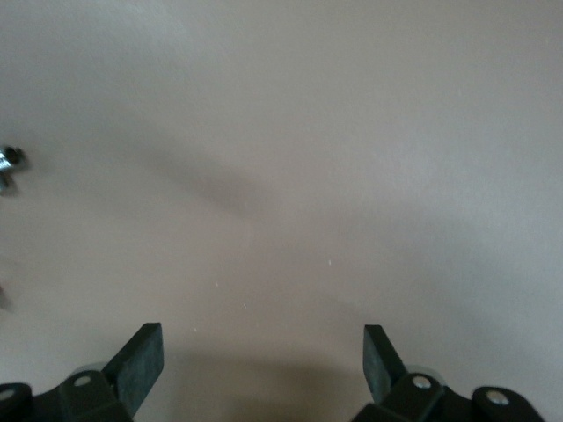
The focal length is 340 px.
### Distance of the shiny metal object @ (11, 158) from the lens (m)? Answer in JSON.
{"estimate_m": 0.297}

